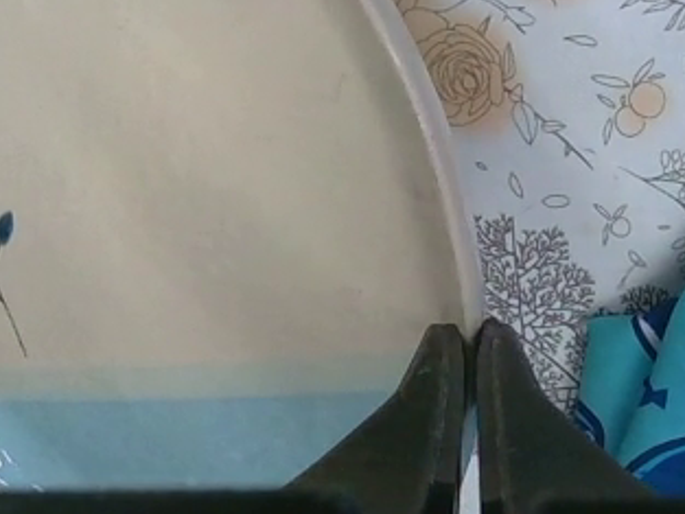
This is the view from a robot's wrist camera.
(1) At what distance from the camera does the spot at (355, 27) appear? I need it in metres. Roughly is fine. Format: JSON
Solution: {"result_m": 0.14}
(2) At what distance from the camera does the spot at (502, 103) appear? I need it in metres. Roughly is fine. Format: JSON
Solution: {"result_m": 0.23}
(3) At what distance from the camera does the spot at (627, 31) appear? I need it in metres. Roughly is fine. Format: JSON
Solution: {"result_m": 0.22}
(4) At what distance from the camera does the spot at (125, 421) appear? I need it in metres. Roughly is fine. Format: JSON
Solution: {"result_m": 0.22}
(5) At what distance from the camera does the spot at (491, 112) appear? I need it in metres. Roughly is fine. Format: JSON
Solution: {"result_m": 0.23}
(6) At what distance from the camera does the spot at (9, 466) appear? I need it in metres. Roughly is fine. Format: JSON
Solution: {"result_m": 0.26}
